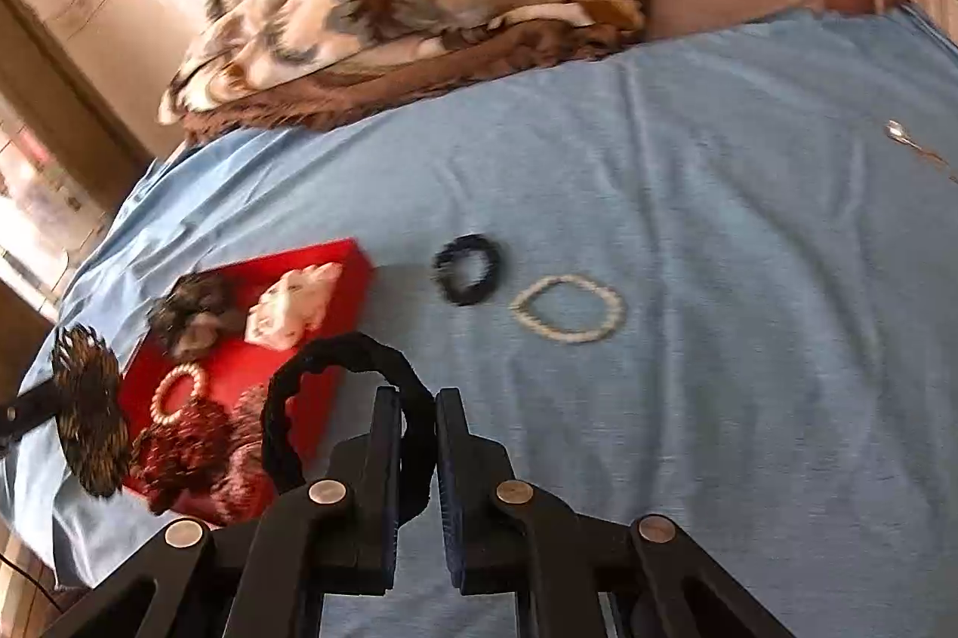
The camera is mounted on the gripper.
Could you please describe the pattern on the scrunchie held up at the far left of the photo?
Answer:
Brown and black animal-print style
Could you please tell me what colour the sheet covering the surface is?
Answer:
The sheet is blue.
Is the red tray seen at (343, 287) nearer to the camera than the sheet seen at (721, 212), or the other way round?
Answer:
the sheet
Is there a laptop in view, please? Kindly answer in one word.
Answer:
No
